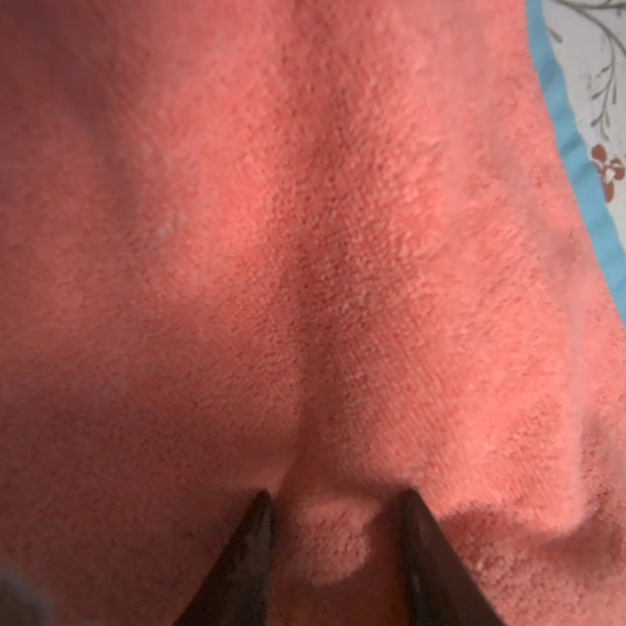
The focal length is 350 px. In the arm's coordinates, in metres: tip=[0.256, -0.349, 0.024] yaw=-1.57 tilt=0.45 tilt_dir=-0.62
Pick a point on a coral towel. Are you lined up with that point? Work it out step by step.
Coral towel: at (323, 272)
Spot straight below the gripper: (333, 516)
Gap right in the image ~ -0.003 m
Gap up in the image ~ 0.061 m
Image right, in the arm's axes = (cos(yaw), sin(yaw)) = (cos(-1.57), sin(-1.57)) = (0.001, -1.000)
Image up, in the arm's axes = (-sin(yaw), cos(yaw)) = (1.000, 0.001)
Move = gap right * image right + gap up * image up = -0.003 * (0.001, -1.000) + 0.061 * (1.000, 0.001) = (0.061, 0.003) m
Target = tip + move = (0.256, -0.349) + (0.061, 0.003) = (0.317, -0.346) m
Distance to move = sqrt(0.061**2 + 0.003**2) = 0.061 m
Lined up (within 0.02 m)? 0.061 >= 0.02, so no
